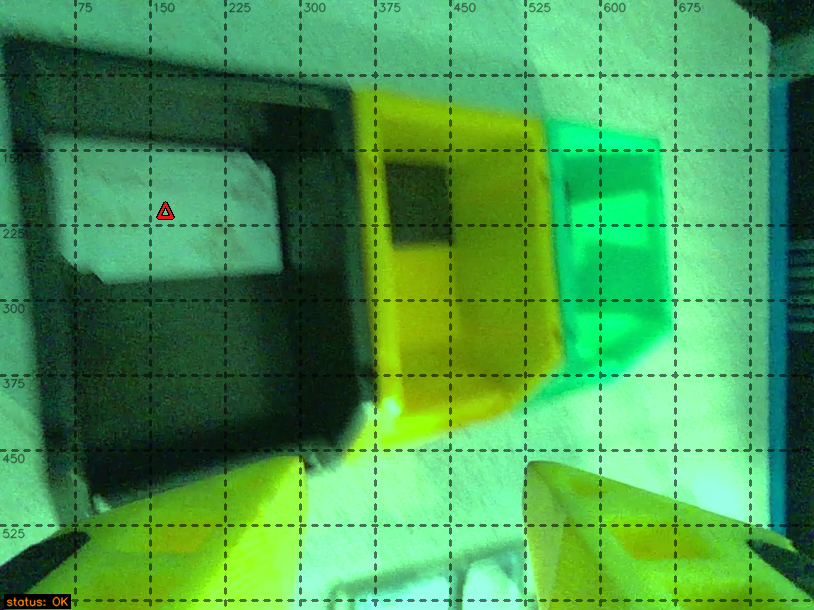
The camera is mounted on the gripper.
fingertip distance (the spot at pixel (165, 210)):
7.8 in.
